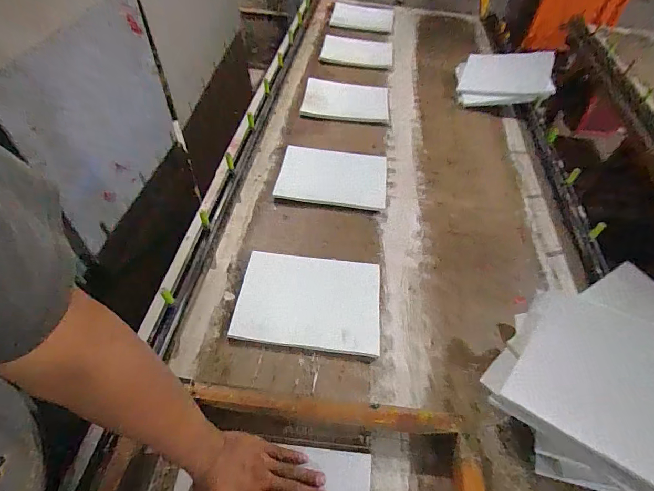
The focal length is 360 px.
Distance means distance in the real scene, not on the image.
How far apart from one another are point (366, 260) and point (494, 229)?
325 mm

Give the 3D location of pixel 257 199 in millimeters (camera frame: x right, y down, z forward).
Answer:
(-159, -106, 843)

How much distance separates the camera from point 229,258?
74.1 centimetres

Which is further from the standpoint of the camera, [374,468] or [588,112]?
[588,112]

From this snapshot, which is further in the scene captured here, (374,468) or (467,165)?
(467,165)

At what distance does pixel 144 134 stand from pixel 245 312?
2.252 feet

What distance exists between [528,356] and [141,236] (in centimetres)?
104.3

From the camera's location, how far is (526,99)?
3.510ft

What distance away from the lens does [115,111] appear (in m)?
0.94

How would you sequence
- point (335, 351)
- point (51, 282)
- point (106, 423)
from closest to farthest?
point (51, 282), point (106, 423), point (335, 351)

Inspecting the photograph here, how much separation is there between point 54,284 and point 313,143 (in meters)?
0.79

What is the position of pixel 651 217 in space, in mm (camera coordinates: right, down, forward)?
(1115, -94, 1197)

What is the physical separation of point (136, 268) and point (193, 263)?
524 millimetres

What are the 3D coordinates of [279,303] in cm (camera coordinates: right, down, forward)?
(-8.9, 11.0, 68.8)

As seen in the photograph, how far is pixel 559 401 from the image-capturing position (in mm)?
488

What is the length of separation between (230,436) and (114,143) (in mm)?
805

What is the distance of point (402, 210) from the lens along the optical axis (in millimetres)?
854

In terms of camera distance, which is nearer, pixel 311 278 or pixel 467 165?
pixel 311 278

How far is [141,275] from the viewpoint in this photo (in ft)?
3.69

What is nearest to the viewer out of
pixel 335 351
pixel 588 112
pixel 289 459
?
pixel 289 459

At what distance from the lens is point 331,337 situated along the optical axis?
641mm

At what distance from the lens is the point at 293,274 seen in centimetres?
73.1

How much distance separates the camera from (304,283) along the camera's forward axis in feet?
2.35
